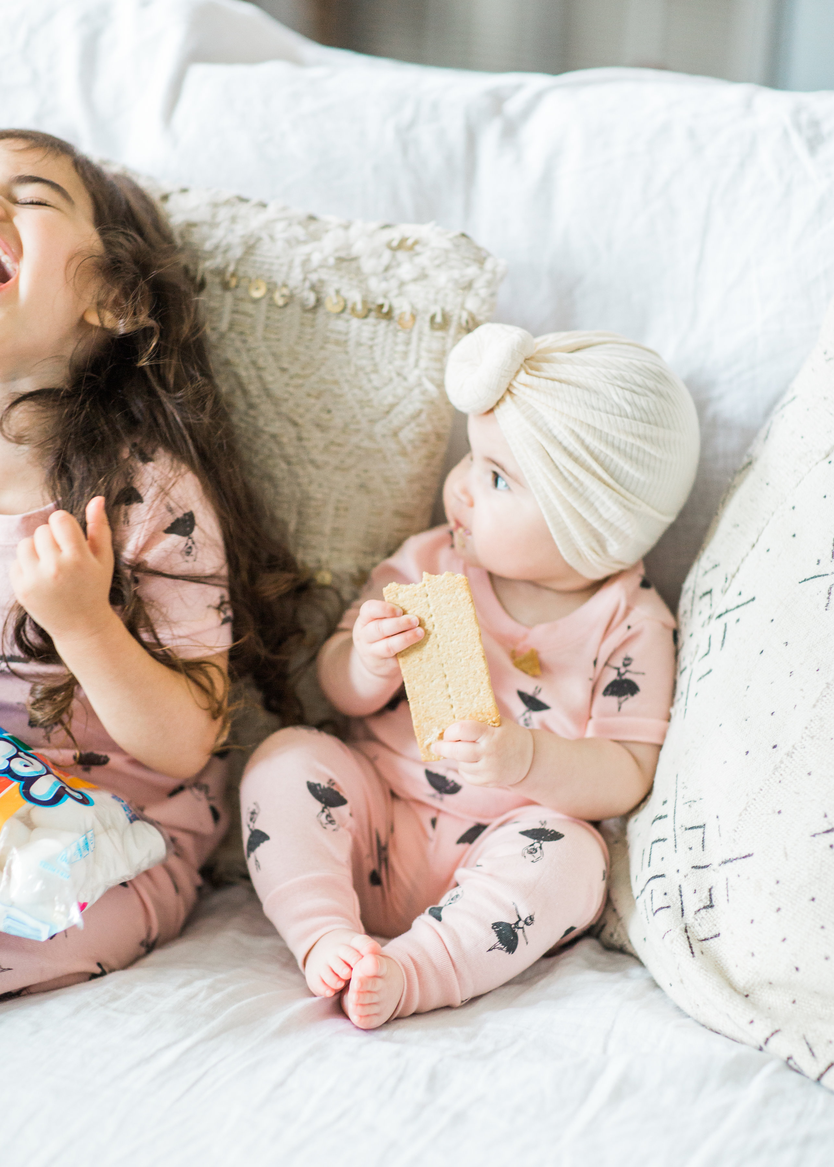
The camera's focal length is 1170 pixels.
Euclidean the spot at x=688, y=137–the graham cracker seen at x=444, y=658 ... 481 mm.
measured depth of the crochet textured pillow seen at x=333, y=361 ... 916 mm.
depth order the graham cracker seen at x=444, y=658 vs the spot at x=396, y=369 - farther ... The spot at x=396, y=369.
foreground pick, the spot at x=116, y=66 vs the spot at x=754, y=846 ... The spot at x=754, y=846.
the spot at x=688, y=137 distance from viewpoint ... 940 mm.
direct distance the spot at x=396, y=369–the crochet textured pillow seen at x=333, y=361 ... 50 mm.
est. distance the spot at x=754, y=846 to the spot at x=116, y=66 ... 820 mm.
